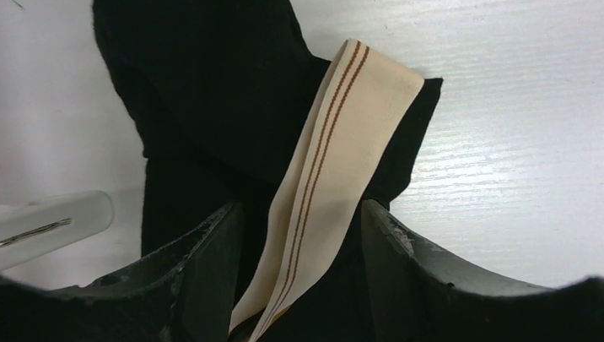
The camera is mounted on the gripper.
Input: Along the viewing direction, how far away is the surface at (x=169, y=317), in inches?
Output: 2.7 in.
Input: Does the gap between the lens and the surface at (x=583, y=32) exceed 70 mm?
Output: Yes.
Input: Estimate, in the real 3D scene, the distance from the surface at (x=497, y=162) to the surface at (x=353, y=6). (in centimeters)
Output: 9.8 cm.
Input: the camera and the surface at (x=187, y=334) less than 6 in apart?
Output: Yes.
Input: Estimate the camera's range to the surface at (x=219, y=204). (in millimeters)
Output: 175 mm.
